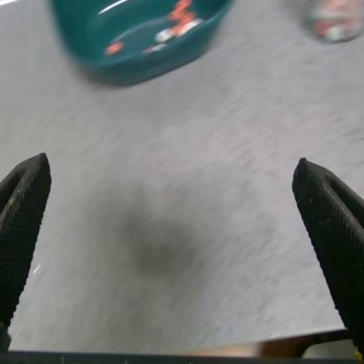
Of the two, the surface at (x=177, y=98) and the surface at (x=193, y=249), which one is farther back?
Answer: surface at (x=177, y=98)
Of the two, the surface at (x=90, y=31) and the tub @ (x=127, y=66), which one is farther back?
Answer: surface at (x=90, y=31)
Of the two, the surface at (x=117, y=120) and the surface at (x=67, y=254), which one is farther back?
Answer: surface at (x=117, y=120)
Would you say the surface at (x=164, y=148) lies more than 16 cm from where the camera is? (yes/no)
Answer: Yes
